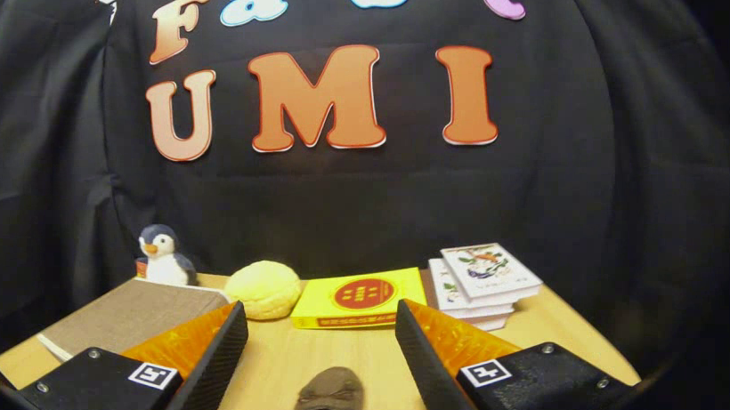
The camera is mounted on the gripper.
Estimate depth: the spot at (x=429, y=100). -> 72.6 cm
which is deeper the spot at (x=273, y=79) or the spot at (x=120, y=195) -> the spot at (x=120, y=195)
Depth of the spot at (x=350, y=30) from the viewer? -> 66.7 cm
Please compare the spot at (x=555, y=281) and the spot at (x=318, y=26) and say which is nearer to the camera. -> the spot at (x=318, y=26)
Report the depth value at the spot at (x=420, y=266). -> 83.8 cm
